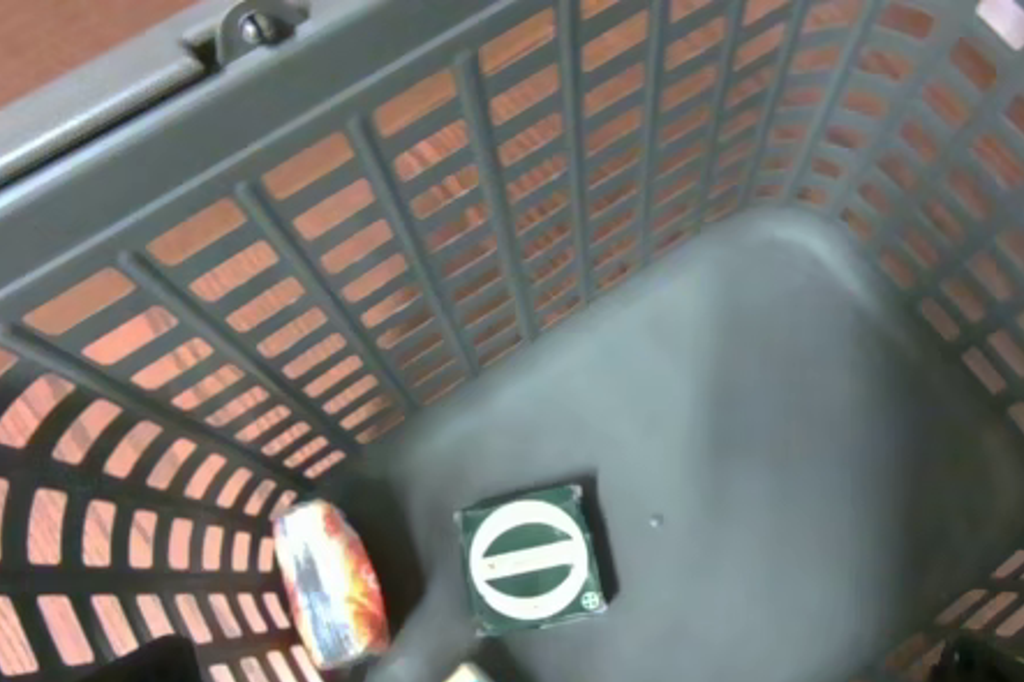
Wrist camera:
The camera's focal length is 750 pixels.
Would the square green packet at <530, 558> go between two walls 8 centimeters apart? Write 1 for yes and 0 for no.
1
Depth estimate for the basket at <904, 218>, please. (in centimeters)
38.2 centimeters
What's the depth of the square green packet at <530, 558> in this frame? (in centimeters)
36.2 centimeters
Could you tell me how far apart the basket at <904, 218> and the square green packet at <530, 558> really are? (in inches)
10.1 inches
